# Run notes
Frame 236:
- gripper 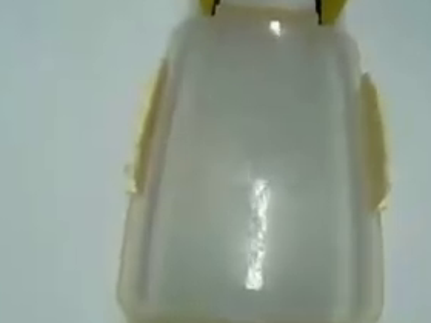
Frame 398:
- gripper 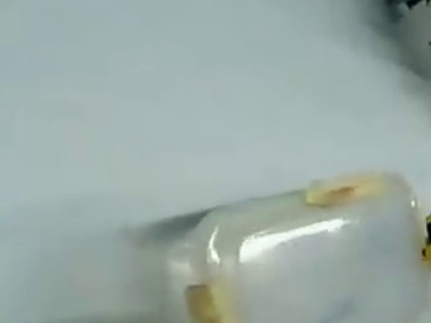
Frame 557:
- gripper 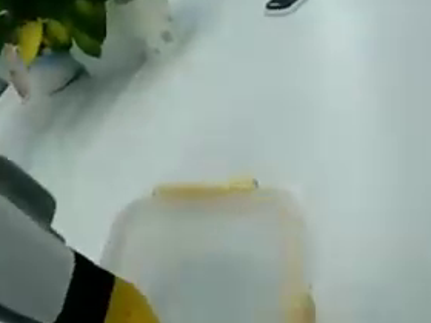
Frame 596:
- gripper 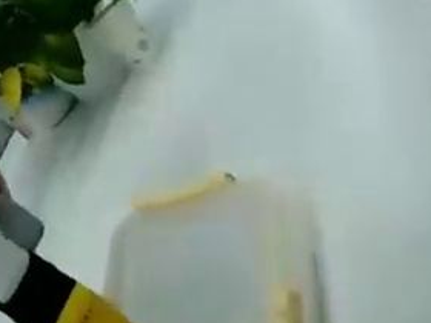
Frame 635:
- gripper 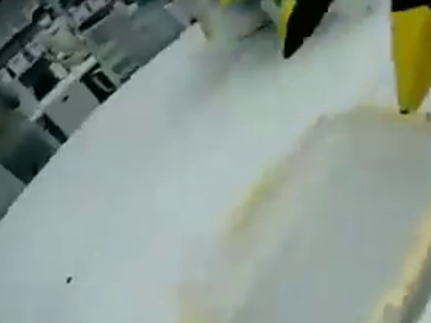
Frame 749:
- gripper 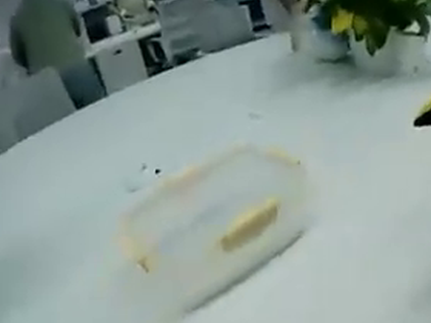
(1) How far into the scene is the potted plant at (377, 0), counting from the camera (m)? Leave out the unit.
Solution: 0.580
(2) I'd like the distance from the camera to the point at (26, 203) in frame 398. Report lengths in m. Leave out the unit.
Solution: 0.153
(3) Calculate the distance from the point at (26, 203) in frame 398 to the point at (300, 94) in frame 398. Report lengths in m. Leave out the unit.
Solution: 0.233
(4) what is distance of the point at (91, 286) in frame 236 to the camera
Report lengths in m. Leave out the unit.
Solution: 0.130
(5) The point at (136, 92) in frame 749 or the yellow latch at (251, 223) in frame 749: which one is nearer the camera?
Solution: yellow latch at (251, 223) in frame 749
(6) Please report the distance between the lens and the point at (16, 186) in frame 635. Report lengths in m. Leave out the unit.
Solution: 1.142
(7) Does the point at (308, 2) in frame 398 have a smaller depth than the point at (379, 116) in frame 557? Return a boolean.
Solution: false
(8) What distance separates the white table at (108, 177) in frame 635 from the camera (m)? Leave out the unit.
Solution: 0.535
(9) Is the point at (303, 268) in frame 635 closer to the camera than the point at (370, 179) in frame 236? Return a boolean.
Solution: false
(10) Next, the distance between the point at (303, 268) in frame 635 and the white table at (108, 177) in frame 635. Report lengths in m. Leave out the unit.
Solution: 0.403
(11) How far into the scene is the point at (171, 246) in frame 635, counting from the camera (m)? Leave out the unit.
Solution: 0.321
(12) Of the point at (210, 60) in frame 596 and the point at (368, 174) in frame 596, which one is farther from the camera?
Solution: point at (210, 60) in frame 596
